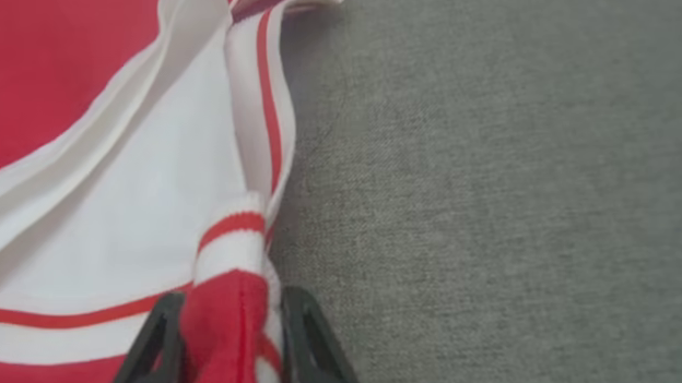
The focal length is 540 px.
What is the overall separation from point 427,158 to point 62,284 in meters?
0.10

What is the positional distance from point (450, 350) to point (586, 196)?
0.05m

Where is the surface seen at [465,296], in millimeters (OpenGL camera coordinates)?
(27, -24, -127)

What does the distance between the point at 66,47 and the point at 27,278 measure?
0.10 m

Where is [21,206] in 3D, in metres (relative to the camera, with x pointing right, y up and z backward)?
(-0.084, -0.003, -0.130)

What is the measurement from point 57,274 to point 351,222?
76 mm

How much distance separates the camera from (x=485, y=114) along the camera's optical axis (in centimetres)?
15.7

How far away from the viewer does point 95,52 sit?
0.592 feet

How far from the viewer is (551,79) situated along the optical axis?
16.2 centimetres

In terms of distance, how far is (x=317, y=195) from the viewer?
0.14m

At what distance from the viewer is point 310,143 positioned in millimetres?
156

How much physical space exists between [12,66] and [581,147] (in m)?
0.19

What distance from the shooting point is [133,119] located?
14.1cm

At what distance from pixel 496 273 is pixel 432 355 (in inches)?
0.96

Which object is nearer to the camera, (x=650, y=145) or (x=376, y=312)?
(x=376, y=312)

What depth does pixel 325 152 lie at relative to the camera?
15.4cm

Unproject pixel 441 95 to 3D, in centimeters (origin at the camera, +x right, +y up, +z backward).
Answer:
(2.6, 2.6, -16.2)

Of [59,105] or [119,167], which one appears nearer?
[119,167]

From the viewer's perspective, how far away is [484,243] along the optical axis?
0.440 feet

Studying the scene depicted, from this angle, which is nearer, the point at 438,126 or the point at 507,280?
the point at 507,280

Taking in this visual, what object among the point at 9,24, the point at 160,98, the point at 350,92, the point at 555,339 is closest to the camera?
the point at 555,339

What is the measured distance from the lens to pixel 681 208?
0.14 metres

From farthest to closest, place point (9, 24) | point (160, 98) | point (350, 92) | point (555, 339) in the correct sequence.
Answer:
point (9, 24) → point (350, 92) → point (160, 98) → point (555, 339)
